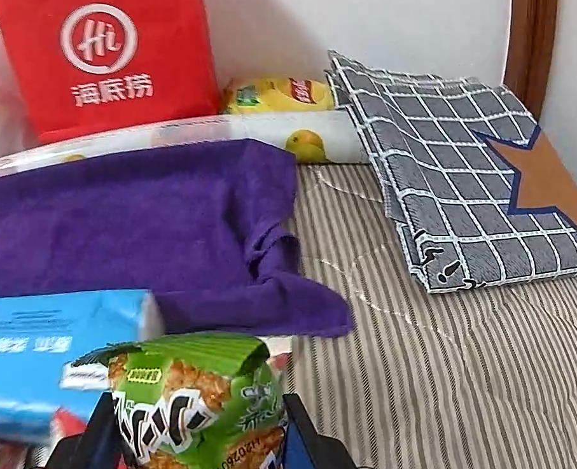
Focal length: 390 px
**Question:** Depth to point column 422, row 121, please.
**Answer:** about 415 millimetres

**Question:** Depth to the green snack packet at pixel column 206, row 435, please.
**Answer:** about 82 millimetres

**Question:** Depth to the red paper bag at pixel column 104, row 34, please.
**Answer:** about 349 millimetres

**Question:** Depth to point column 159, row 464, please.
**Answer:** about 80 millimetres

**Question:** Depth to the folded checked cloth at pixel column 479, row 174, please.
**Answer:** about 369 millimetres

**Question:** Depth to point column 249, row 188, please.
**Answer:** about 347 millimetres

